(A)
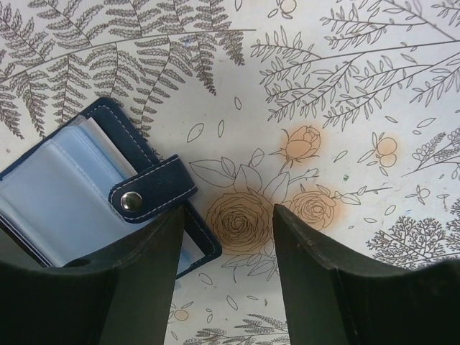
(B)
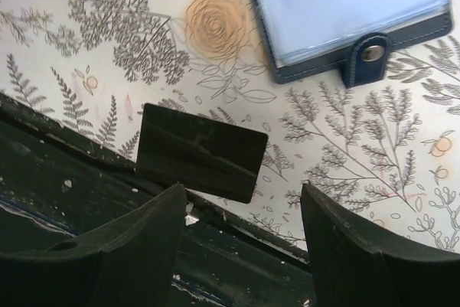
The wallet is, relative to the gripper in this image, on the right.
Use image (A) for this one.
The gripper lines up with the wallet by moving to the left.
